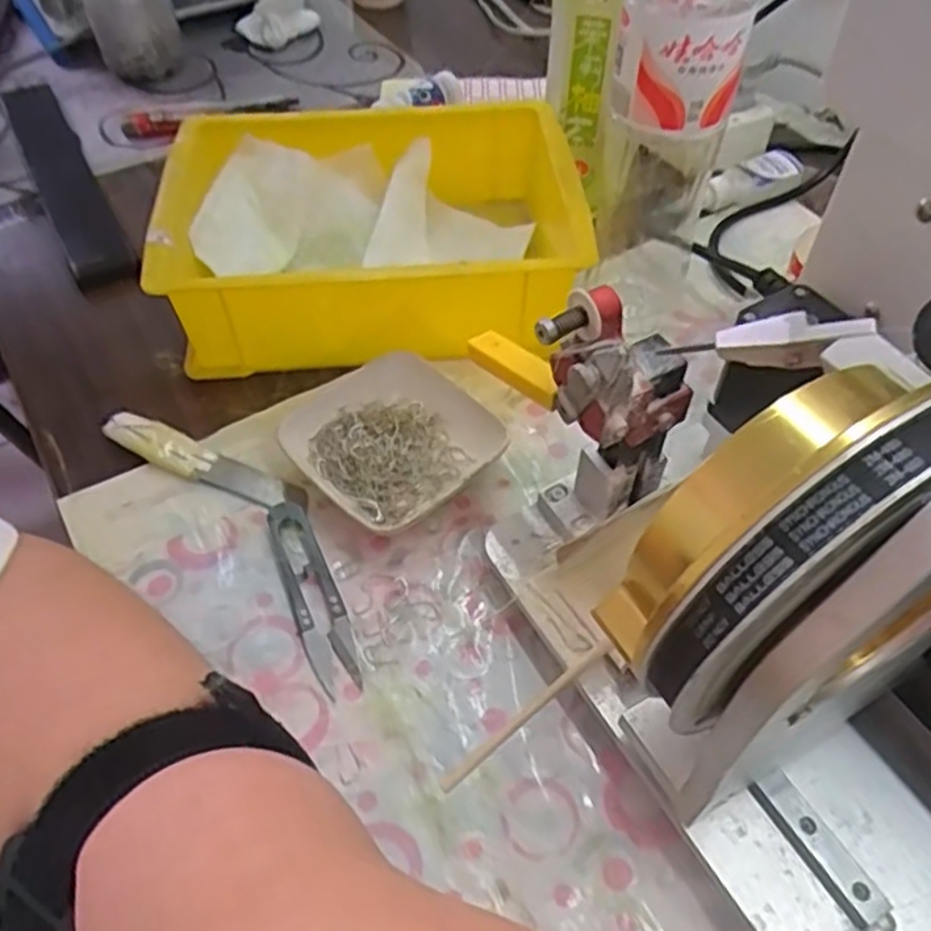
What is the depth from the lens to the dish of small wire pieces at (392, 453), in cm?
42.6
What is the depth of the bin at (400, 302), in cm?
49.2
